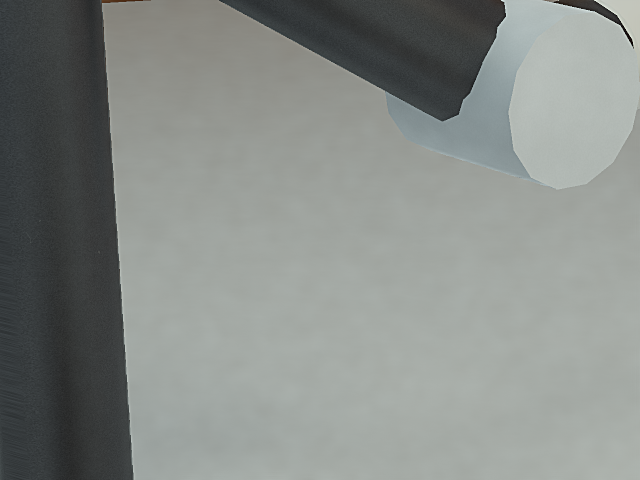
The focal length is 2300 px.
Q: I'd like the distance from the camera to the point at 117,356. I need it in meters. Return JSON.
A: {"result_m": 1.11}
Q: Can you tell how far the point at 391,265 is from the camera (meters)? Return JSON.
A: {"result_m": 2.16}
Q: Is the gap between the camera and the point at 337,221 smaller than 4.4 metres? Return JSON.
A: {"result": true}
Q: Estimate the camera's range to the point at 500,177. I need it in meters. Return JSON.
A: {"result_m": 2.50}
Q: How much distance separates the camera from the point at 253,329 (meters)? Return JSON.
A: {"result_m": 1.96}
